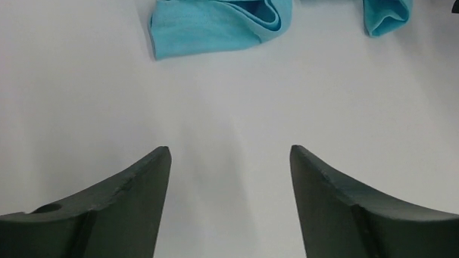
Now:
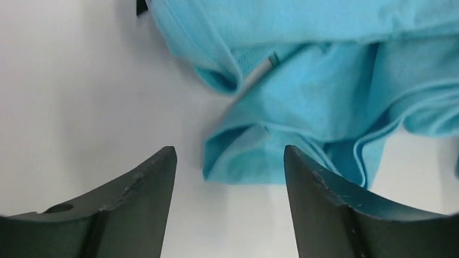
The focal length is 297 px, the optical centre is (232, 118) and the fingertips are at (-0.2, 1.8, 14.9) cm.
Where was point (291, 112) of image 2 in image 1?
out of view
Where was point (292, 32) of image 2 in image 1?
out of view
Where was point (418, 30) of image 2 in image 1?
out of view
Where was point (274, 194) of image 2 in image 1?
[216, 60]
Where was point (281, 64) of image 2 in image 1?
out of view
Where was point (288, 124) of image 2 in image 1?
out of view
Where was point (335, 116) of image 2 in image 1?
out of view
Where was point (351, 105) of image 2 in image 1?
out of view
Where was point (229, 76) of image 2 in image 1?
out of view
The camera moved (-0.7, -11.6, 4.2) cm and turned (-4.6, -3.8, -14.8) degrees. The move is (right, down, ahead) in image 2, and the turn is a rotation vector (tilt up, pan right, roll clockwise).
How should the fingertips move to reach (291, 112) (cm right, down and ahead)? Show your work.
In image 1: out of view, so can't triangulate
Depth by eye ~ 18.0 cm
Right of the camera = (x - centre x) * depth / focal length = (291 - 232) * 18.0 / 297 = 3.6 cm
Down from the camera = (y - centre y) * depth / focal length = (112 - 118) * 18.0 / 297 = -0.4 cm
Offset = (right, down, depth) - fingertips = (3.6, -0.4, 18.0) - (-0.2, 1.8, 14.9) = (3.8, -2.2, 3.1) cm
If I closed now, would that point be between the fingertips? no
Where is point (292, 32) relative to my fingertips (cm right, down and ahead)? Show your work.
In image 1: out of view, so can't triangulate
Depth by eye ~ 15.9 cm
Right of the camera = (x - centre x) * depth / focal length = (292 - 232) * 15.9 / 297 = 3.2 cm
Down from the camera = (y - centre y) * depth / focal length = (32 - 118) * 15.9 / 297 = -4.6 cm
Offset = (right, down, depth) - fingertips = (3.2, -4.6, 15.9) - (-0.2, 1.8, 14.9) = (3.4, -6.4, 1.0) cm
If I closed now, would that point be between the fingertips? no
